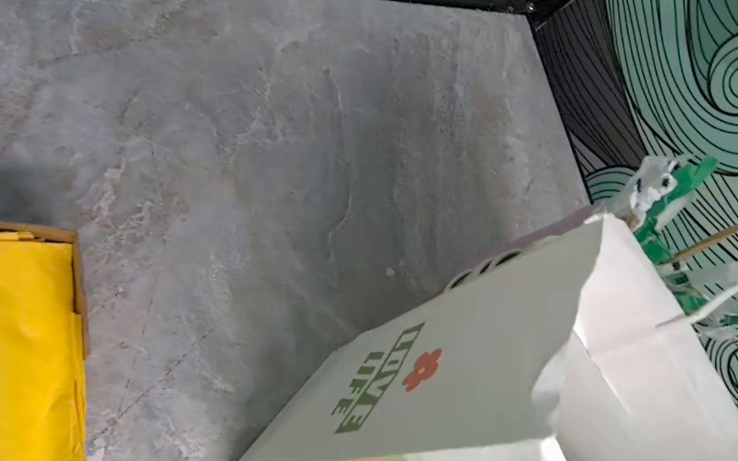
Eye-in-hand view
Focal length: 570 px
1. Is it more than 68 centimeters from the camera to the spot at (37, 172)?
no
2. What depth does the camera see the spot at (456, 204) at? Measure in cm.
roughly 56.0 centimeters
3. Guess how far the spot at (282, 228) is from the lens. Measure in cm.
roughly 46.0 centimeters
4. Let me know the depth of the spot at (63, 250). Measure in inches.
roughly 13.6 inches
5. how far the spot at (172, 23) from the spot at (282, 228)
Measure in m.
roughly 0.168 meters
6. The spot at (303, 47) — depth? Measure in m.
roughly 0.521 meters
